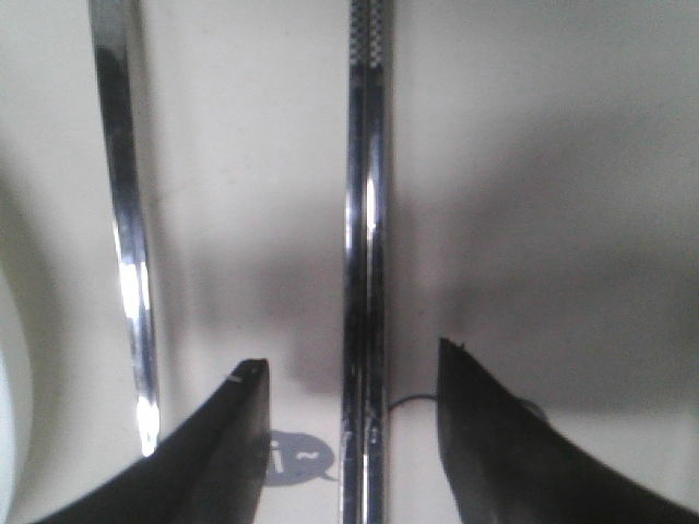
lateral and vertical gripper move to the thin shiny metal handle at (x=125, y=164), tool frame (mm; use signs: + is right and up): (-54, 45)
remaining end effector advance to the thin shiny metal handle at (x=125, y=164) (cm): 2.5
